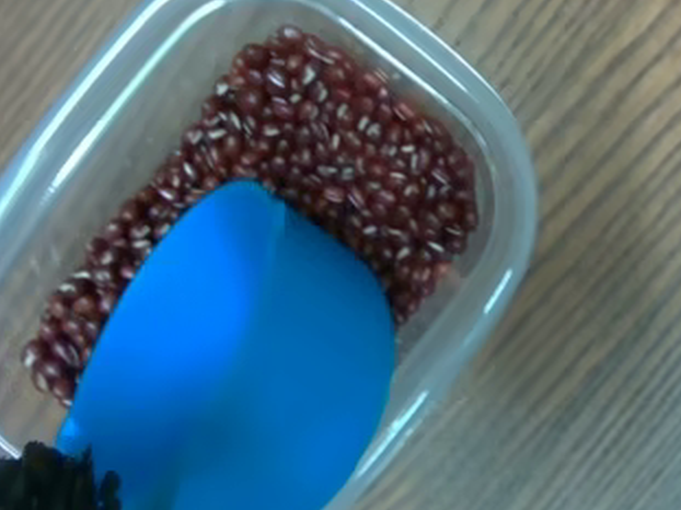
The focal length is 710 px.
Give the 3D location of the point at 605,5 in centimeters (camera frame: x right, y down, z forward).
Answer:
(9.0, -8.4, 22.8)

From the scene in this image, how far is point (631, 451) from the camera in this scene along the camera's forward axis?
0.241m

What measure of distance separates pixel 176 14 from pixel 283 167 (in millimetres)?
56

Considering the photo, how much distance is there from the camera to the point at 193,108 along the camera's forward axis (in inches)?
8.51

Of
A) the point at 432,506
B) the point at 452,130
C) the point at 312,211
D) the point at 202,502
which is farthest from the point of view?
the point at 432,506

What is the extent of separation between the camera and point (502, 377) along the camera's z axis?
24.4 centimetres

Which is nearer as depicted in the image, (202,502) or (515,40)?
(202,502)

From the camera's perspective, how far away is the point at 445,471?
249 millimetres

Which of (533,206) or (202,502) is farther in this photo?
(533,206)

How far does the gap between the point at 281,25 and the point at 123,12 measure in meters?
0.078

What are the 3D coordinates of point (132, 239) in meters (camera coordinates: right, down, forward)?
(-0.062, -0.005, 0.224)

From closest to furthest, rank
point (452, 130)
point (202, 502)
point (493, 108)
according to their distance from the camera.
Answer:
1. point (202, 502)
2. point (493, 108)
3. point (452, 130)

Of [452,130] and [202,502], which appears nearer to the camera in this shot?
[202,502]

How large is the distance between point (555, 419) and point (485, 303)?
9.1 cm

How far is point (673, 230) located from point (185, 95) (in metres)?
0.164

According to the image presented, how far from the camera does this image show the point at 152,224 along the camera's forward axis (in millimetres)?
225

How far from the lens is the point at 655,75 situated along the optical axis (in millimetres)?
228

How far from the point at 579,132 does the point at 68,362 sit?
0.177 m

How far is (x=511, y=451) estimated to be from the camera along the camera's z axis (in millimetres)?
246

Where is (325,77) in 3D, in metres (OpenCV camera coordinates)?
(-0.004, -0.051, 0.203)

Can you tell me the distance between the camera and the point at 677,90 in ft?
0.748

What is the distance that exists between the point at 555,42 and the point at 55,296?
7.00 inches

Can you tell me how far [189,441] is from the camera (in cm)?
13.6
